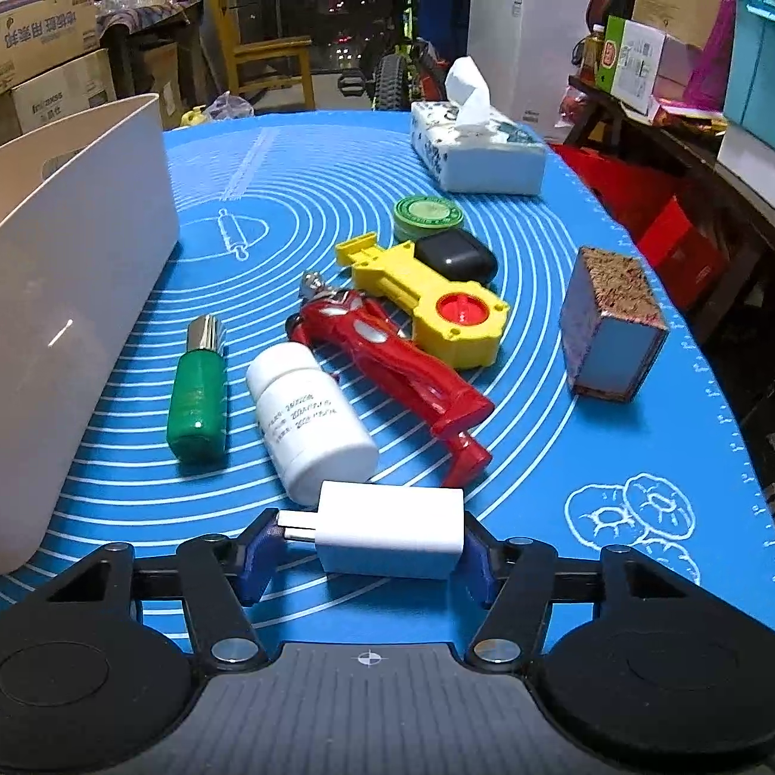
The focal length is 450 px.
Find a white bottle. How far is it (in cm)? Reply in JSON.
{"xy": [309, 417], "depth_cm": 15.3}
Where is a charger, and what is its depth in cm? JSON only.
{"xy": [390, 530], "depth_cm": 12.1}
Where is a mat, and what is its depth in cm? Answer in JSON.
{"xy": [580, 453], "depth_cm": 18.6}
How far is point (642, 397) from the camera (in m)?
0.205
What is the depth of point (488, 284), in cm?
25.3
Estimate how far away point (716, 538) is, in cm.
15.8
